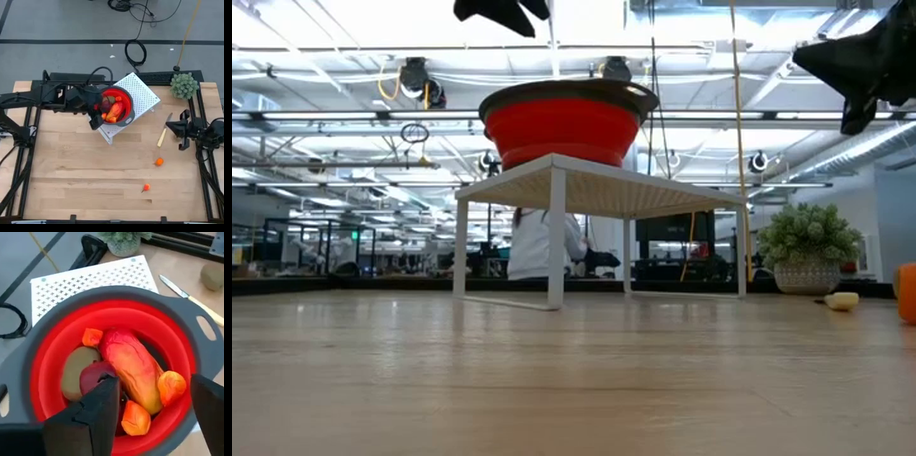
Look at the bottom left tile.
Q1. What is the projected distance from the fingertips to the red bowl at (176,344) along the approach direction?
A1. 0.136 m

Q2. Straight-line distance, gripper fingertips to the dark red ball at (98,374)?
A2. 0.101 m

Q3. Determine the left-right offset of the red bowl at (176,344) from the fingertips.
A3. right by 0.039 m

